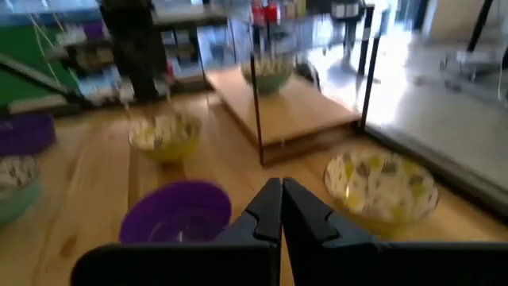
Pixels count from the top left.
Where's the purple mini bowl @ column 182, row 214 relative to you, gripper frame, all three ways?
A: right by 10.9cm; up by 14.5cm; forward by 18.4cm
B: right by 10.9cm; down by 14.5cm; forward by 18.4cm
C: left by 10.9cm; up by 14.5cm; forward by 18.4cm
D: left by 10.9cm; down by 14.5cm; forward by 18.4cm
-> D
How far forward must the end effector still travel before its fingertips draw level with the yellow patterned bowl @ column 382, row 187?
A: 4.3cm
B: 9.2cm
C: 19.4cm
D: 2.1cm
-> C
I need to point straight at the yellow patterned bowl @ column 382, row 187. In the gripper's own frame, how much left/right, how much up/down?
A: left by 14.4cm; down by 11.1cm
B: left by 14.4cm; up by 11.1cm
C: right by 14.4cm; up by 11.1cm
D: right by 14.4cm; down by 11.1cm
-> D
